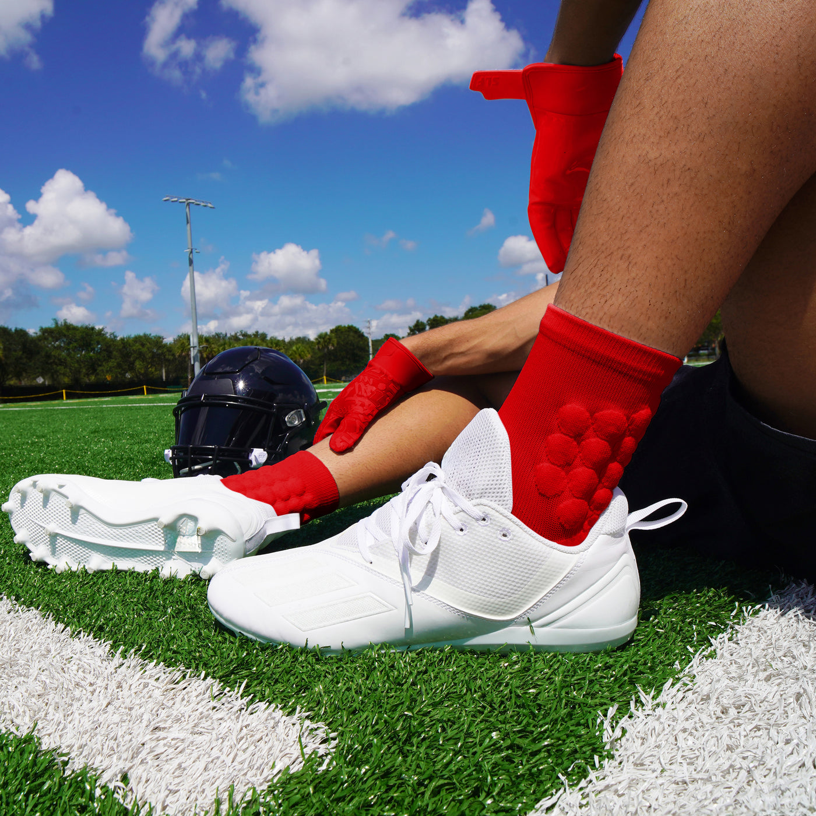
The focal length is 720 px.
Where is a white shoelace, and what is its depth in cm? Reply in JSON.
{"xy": [414, 520], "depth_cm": 52.9}
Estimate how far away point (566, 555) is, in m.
0.507
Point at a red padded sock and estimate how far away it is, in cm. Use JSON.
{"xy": [577, 422], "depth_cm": 49.4}
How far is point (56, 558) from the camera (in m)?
0.708
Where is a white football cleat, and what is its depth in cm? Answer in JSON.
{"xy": [446, 569], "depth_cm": 51.9}
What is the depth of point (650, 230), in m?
0.449
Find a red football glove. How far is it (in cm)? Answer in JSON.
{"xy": [558, 139], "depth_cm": 71.3}
